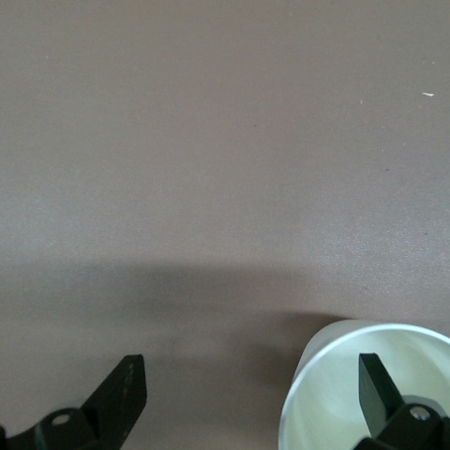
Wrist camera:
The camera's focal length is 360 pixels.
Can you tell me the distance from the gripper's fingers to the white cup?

Roughly 9.4 centimetres.

